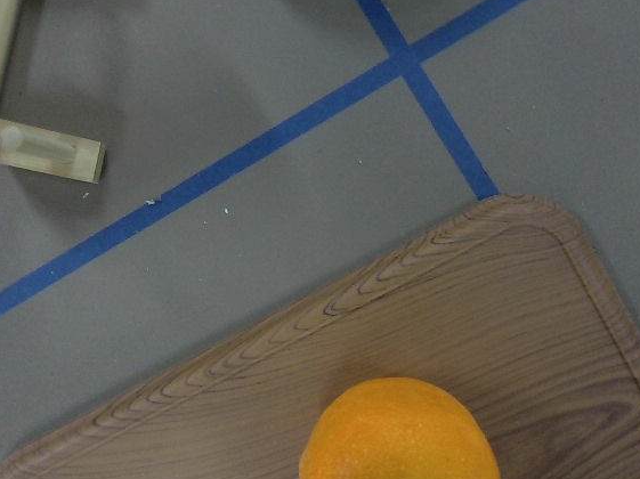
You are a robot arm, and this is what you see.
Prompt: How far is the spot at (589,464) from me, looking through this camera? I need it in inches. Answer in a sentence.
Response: The estimated depth of the spot at (589,464) from the camera is 9.0 in.

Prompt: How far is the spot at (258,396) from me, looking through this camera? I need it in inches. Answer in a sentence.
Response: The estimated depth of the spot at (258,396) from the camera is 9.2 in.

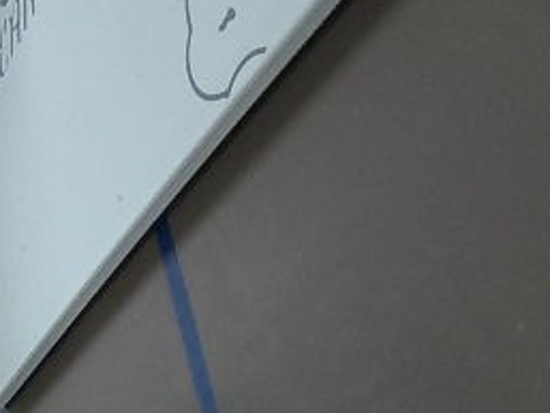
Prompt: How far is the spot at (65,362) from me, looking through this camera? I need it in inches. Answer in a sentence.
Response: The estimated depth of the spot at (65,362) from the camera is 17.7 in.

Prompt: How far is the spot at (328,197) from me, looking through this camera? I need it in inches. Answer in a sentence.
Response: The estimated depth of the spot at (328,197) from the camera is 12.0 in.

